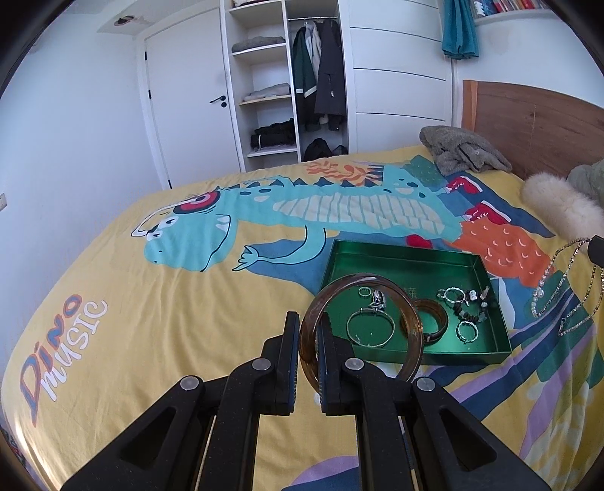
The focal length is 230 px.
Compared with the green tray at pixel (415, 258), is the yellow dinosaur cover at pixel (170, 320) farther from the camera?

nope

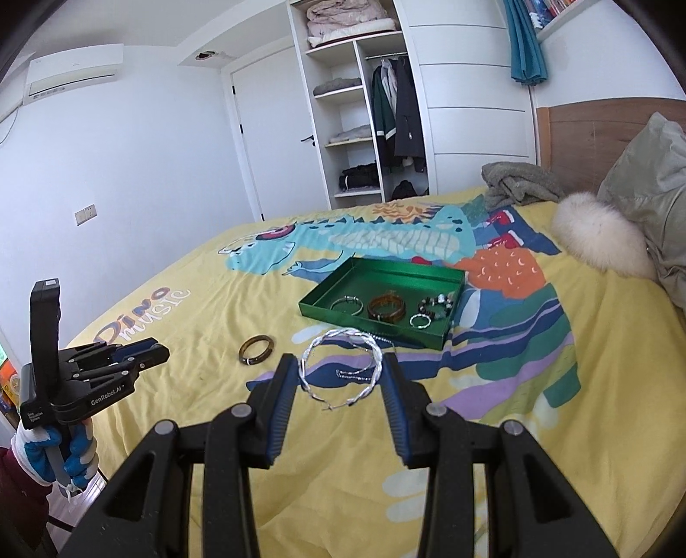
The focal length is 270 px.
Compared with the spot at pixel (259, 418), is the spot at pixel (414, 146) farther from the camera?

yep

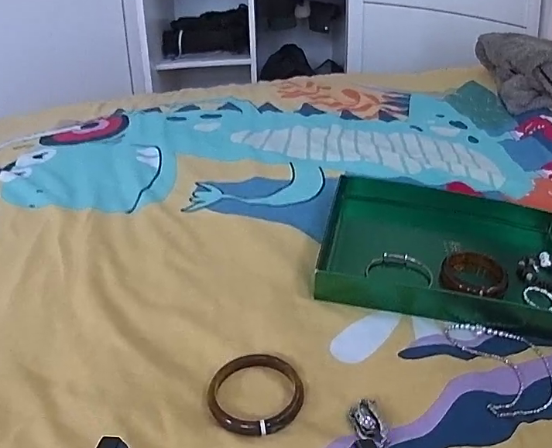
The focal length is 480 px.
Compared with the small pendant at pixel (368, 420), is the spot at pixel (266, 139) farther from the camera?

yep

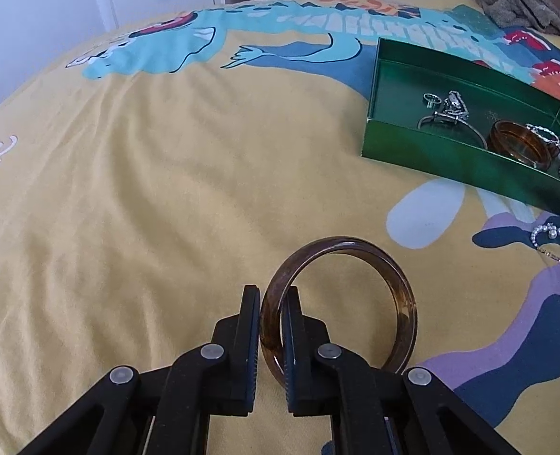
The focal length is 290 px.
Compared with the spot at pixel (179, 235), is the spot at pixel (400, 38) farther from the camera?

yep

